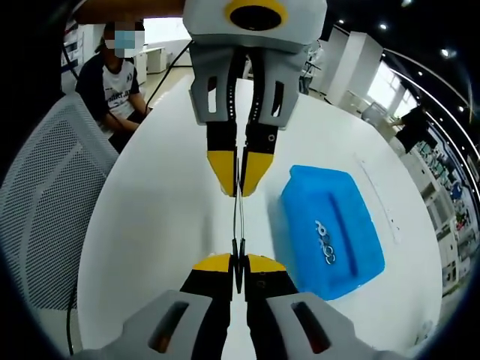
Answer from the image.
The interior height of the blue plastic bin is 5.0 centimeters.
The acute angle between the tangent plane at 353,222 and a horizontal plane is 84°.
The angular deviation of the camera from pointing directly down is 41°.
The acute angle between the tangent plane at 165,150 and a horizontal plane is 0°.
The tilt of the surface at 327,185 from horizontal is 86°.
